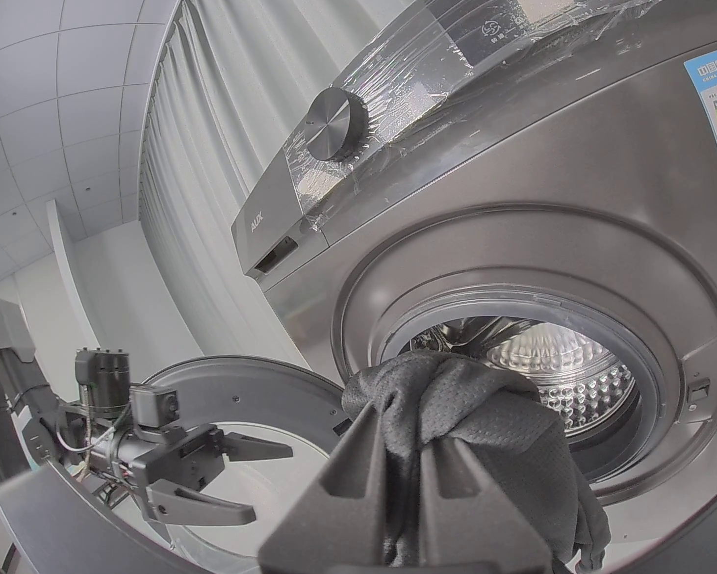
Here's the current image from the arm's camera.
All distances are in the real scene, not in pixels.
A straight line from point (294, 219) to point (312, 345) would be 20 cm long.
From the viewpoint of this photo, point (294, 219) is 26 cm away.
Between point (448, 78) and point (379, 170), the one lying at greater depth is point (379, 170).
